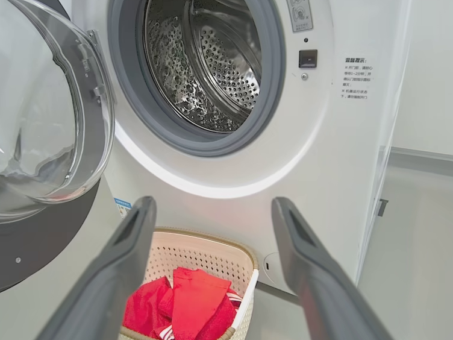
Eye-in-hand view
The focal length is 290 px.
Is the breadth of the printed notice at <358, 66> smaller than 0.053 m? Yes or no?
Yes
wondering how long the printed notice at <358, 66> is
0.04 m
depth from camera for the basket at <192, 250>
0.59 m
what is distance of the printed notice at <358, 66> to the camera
0.31 m
